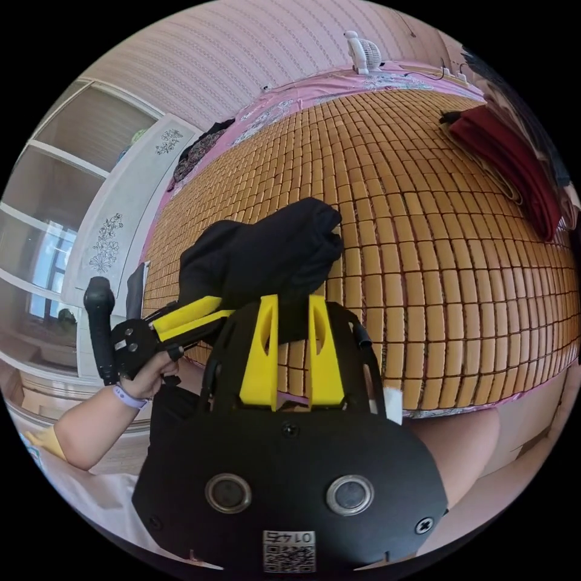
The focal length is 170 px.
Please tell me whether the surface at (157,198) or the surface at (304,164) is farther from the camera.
the surface at (157,198)
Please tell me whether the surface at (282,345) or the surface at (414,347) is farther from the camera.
the surface at (282,345)
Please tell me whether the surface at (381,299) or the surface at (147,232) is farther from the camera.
the surface at (147,232)
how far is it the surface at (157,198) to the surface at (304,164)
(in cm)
approximately 198.8 centimetres
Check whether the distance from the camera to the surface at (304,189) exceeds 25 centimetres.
yes
